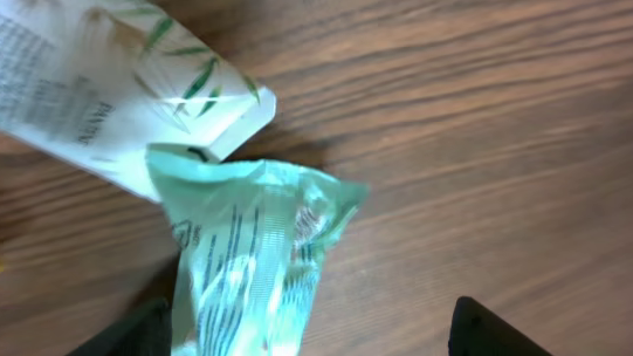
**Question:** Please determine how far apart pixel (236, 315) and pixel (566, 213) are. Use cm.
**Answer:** Roughly 18.8cm.

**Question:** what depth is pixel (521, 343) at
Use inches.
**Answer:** Roughly 2.7in.

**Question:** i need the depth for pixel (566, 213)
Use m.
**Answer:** Roughly 0.214m.

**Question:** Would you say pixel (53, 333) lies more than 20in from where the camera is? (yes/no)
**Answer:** No.

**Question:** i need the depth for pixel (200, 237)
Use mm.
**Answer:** Roughly 129mm.

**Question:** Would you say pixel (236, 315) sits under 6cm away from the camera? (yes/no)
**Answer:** No.

